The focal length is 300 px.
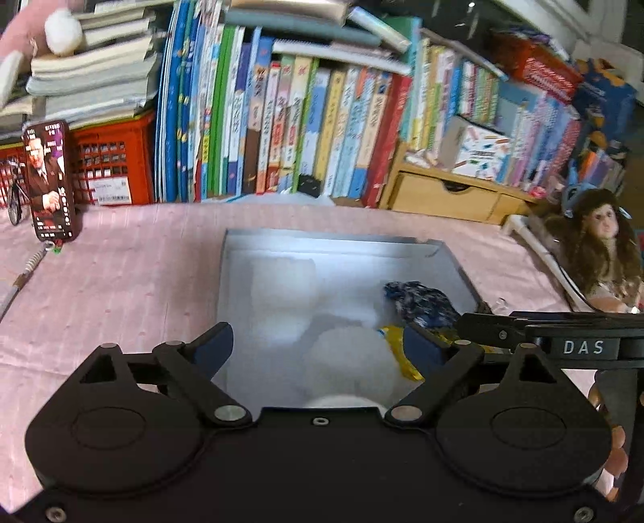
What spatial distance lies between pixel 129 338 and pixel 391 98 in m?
0.451

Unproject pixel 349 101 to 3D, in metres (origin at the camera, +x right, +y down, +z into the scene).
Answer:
(0.043, -0.225, 0.405)

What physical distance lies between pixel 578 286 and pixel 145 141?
0.711 meters

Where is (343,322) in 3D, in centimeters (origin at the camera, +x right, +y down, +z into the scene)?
(2.3, 7.0, 29.8)

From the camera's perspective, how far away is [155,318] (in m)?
0.254

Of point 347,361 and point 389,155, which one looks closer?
point 347,361

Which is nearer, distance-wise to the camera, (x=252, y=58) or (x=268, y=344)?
(x=268, y=344)

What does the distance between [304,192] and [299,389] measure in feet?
1.116

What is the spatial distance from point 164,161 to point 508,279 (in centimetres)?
55.5

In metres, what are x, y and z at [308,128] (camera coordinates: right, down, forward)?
(-0.017, -0.191, 0.435)

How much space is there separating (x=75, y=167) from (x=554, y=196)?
3.004ft

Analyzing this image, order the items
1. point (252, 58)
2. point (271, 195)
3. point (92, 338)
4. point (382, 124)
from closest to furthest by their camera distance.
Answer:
1. point (92, 338)
2. point (252, 58)
3. point (382, 124)
4. point (271, 195)

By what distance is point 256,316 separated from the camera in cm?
28.2

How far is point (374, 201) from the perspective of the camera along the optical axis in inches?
19.41

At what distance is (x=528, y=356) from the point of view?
7.4 centimetres

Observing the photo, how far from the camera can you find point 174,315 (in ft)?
0.861

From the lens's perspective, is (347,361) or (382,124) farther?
(382,124)

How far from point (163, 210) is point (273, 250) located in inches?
6.67

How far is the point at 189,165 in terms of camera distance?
1.246ft

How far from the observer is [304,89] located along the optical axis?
37.7 cm

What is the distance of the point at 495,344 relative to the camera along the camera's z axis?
147 mm

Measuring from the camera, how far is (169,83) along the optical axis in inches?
11.69

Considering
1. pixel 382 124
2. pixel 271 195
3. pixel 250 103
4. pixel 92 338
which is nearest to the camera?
pixel 92 338
